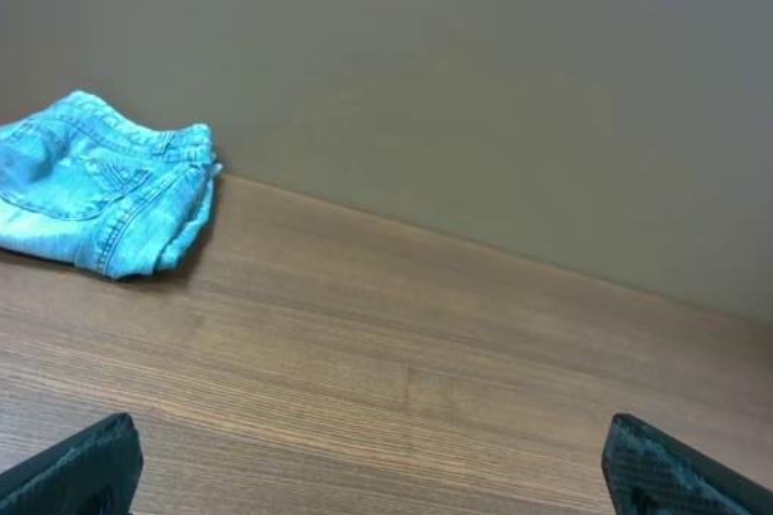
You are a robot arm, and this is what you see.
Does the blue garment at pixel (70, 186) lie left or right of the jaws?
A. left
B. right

A.

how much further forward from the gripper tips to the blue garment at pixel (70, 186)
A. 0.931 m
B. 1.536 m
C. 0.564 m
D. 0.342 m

D.

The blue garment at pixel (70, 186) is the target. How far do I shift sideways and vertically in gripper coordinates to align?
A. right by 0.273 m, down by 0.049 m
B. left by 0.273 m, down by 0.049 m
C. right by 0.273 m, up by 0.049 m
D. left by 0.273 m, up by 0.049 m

B.

